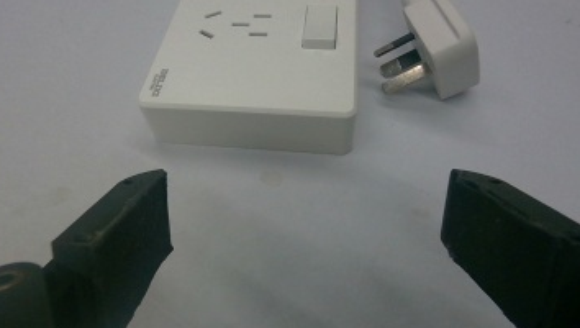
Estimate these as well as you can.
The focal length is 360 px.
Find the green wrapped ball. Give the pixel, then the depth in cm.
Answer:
green wrapped ball not visible
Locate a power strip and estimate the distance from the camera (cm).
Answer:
<254, 61>, 14.7 cm
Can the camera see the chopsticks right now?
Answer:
no
